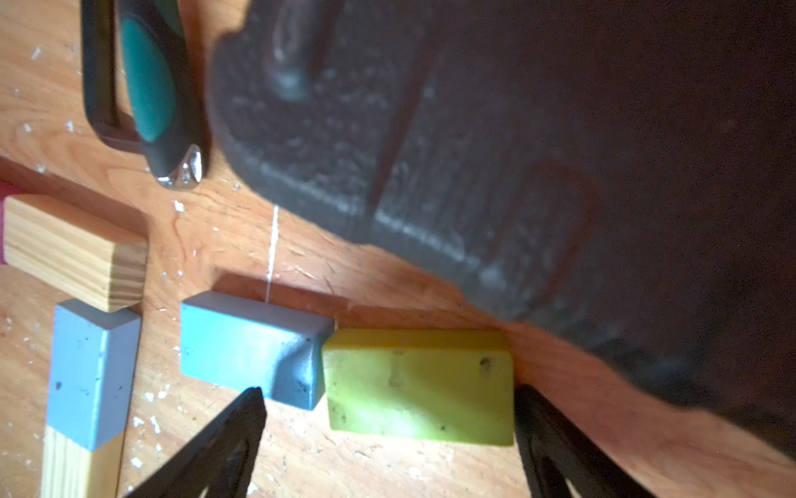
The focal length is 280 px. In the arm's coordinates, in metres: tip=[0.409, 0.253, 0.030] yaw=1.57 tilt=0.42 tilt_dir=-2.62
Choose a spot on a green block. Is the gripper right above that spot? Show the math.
Green block: pixel (417, 388)
Where the gripper would land: (391, 402)
Gap right in the picture: about 0.009 m
Gap up in the picture: about 0.007 m
Picture right, in the arm's axes = (cos(yaw), sin(yaw)) = (cos(1.57), sin(1.57)) = (0.001, 1.000)
Picture up, in the arm's axes = (-sin(yaw), cos(yaw)) = (-1.000, 0.001)
Move = gap right * picture right + gap up * picture up = 0.009 * (0.001, 1.000) + 0.007 * (-1.000, 0.001) = (-0.007, 0.009) m
Target = tip + move = (0.409, 0.253) + (-0.007, 0.009) = (0.402, 0.262) m
Distance to move = sqrt((-0.007)^2 + 0.009^2) = 0.011 m
Lined up (within 0.02 m)? 0.011 < 0.02, so yes
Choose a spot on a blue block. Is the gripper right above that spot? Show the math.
Blue block: pixel (241, 340)
Where the gripper would land: (391, 402)
Gap right in the picture: about -0.057 m
Gap up in the picture: about 0.016 m
Picture right, in the arm's axes = (cos(yaw), sin(yaw)) = (cos(1.57), sin(1.57)) = (0.001, 1.000)
Picture up, in the arm's axes = (-sin(yaw), cos(yaw)) = (-1.000, 0.001)
Move = gap right * picture right + gap up * picture up = -0.057 * (0.001, 1.000) + 0.016 * (-1.000, 0.001) = (-0.016, -0.057) m
Target = tip + move = (0.409, 0.253) + (-0.016, -0.057) = (0.393, 0.196) m
Distance to move = sqrt((-0.016)^2 + (-0.057)^2) = 0.059 m
Lined up (within 0.02 m)? 0.059 >= 0.02, so no
